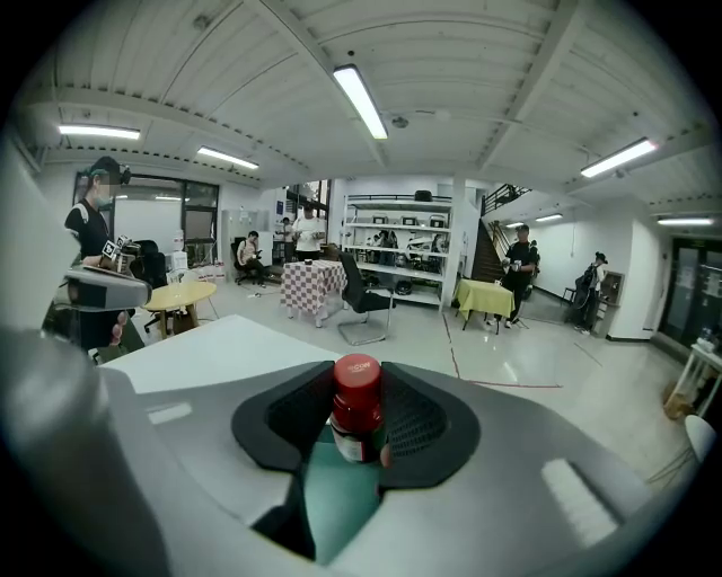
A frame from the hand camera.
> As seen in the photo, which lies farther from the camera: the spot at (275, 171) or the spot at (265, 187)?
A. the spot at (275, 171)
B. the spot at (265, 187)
B
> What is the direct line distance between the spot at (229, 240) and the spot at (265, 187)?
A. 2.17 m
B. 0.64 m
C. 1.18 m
A
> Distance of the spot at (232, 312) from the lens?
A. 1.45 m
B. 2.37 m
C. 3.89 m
B
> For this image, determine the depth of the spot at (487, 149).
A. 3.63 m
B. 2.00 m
B
